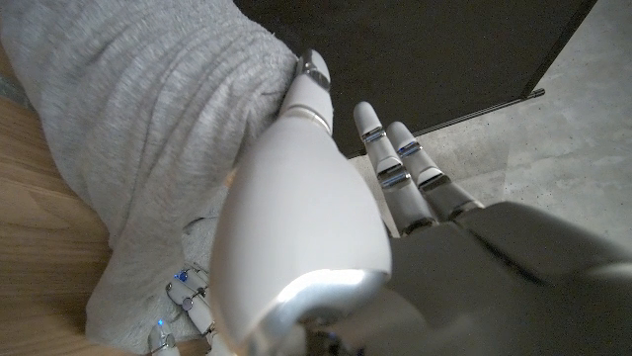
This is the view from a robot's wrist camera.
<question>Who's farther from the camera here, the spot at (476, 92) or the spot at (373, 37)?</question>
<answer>The spot at (476, 92)</answer>
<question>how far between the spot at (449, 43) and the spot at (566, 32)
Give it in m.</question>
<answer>0.30 meters</answer>
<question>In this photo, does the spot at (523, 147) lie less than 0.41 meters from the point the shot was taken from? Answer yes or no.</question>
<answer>No</answer>
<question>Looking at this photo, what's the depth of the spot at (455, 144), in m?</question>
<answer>0.86 meters</answer>
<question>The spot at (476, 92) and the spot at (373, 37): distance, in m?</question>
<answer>0.41 meters</answer>
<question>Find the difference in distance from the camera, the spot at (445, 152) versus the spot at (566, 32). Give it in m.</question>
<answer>0.34 meters</answer>
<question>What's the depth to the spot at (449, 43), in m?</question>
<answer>0.50 meters</answer>
